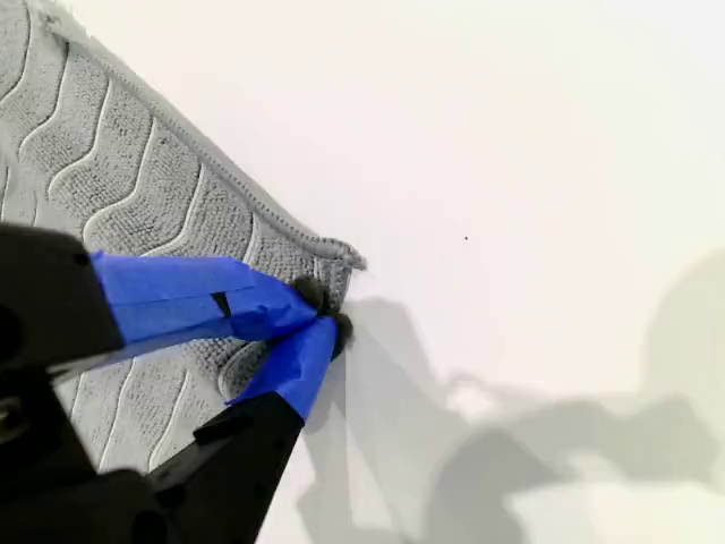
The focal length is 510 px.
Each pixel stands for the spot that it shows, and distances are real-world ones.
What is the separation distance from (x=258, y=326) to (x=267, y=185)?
5.1 centimetres

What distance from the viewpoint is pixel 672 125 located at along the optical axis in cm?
10.1

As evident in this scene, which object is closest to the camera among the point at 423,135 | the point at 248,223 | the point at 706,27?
the point at 706,27

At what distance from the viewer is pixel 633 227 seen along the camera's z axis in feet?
0.344

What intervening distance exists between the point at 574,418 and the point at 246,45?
0.129m

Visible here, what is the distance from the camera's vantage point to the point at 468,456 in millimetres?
130

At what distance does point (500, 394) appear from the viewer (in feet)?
0.404

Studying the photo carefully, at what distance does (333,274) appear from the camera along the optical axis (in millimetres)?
141

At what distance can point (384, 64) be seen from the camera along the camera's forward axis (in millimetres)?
127

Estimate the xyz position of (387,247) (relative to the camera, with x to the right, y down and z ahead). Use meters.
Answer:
(0.005, -0.006, 0.132)

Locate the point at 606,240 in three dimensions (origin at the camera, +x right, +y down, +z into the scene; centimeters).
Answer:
(5.0, -0.6, 10.7)

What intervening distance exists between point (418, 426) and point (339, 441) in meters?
0.027

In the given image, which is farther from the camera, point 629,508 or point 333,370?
point 333,370

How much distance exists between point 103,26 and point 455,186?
0.455 feet

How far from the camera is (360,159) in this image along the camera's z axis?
0.133m

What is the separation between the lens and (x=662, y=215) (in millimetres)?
102

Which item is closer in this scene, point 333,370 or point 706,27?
point 706,27
